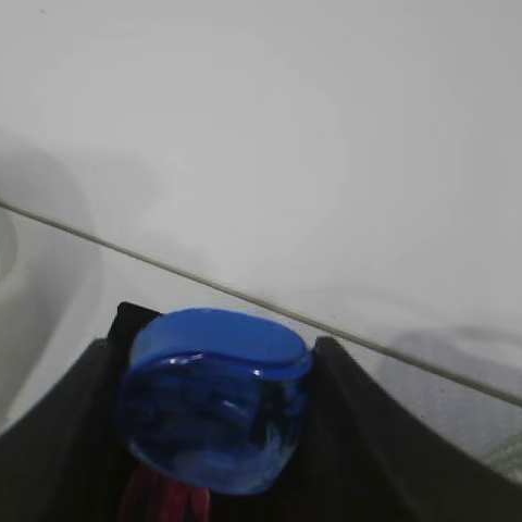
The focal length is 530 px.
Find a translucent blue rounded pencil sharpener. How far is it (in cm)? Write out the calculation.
Position in the image: (214, 397)
Opposite edges: (123, 376), (303, 421)
Size in the image = sqrt((303 - 123)^2 + (421 - 376)^2) = 186 px
Real size: about 3.7 cm
Distance from the camera = focal length * real size / size in the image = 530 * 3.7 / 186 = 10.5 cm
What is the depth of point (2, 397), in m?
0.247
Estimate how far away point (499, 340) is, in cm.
29.9
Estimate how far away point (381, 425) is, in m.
0.081
